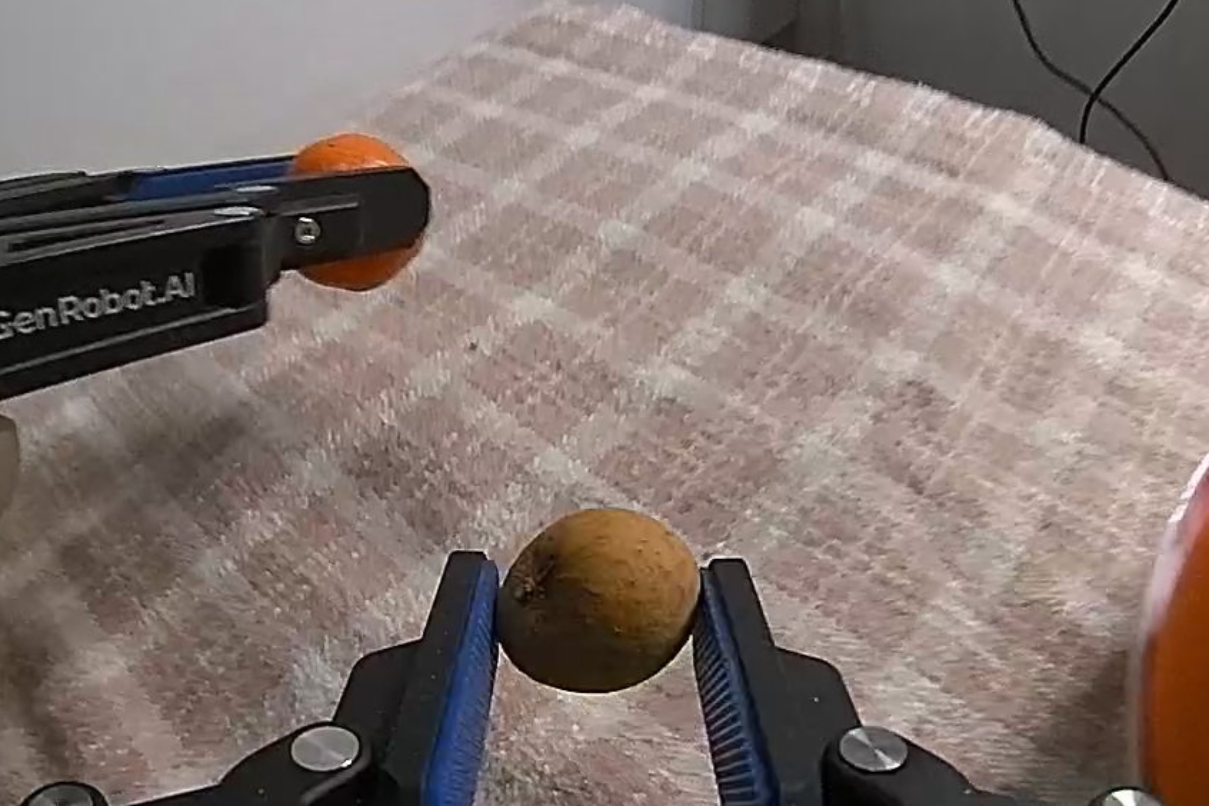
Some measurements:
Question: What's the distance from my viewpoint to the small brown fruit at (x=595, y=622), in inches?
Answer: 4 inches

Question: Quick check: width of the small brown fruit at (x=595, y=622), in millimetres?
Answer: 25 millimetres

